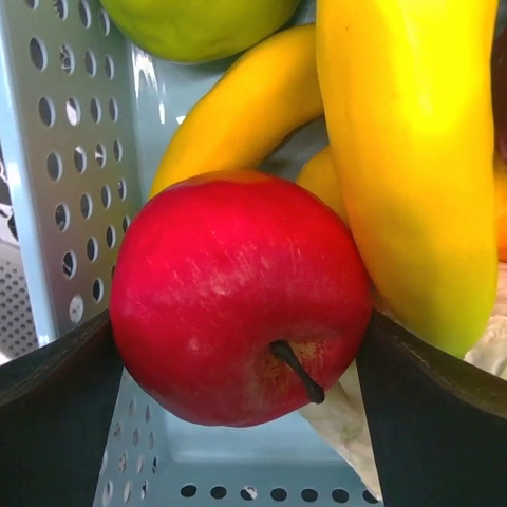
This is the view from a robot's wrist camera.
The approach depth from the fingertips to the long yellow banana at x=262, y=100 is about 5.6 centimetres.
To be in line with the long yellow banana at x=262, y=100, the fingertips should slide 0.8 centimetres to the right.
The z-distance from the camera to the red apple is 10.7 centimetres.
